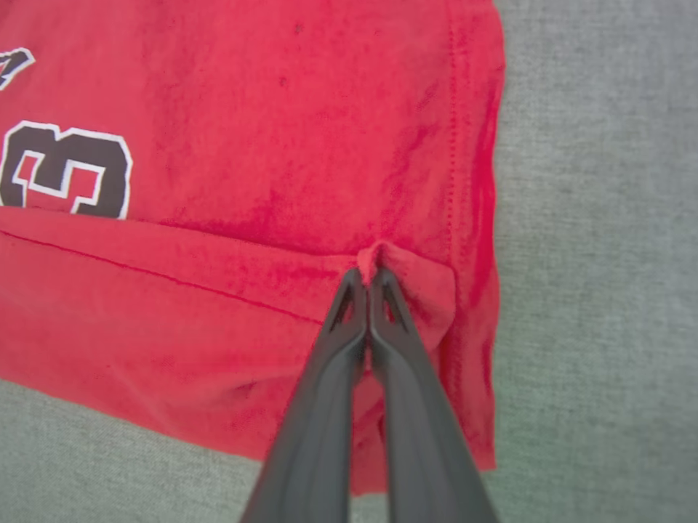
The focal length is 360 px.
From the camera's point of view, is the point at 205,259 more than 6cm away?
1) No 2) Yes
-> 2
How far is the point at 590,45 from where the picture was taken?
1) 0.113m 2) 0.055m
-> 1
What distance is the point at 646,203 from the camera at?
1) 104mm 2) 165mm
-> 1
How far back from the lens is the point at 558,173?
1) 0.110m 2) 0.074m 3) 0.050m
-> 1
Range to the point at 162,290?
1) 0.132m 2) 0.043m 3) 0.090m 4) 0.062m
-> 1
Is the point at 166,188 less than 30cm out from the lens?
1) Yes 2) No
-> 1
